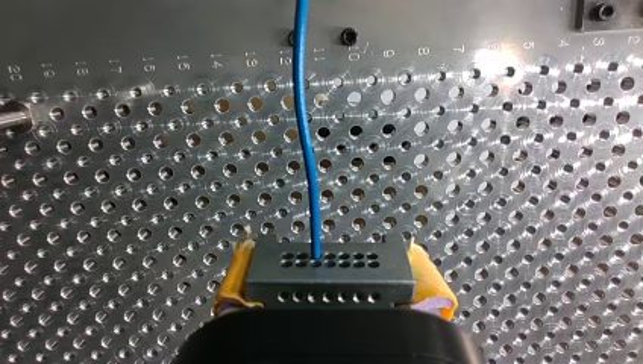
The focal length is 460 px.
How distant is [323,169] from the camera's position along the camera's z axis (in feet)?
0.952

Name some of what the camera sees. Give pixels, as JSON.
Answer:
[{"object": "grey connector", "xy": [331, 273]}, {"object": "blue cable", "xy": [304, 137]}]

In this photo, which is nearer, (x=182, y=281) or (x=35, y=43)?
(x=35, y=43)

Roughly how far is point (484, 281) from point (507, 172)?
76 mm

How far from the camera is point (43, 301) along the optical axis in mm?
314

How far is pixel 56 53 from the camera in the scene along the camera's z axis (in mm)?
266

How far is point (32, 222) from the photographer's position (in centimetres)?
29.8

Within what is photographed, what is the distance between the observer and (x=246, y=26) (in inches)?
10.28

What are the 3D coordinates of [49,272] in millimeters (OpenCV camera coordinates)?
(-184, 52, 308)

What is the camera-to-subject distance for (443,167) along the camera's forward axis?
0.935 feet

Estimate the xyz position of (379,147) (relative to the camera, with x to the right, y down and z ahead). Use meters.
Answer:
(0.035, -0.029, 0.282)

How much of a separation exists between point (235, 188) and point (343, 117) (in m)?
0.081

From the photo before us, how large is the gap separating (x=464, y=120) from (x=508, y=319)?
0.143 m

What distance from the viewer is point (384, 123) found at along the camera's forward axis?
277 millimetres

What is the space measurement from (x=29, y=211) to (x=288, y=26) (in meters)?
0.203

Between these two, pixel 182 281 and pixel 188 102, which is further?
pixel 182 281

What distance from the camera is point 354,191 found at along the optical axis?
0.295 meters
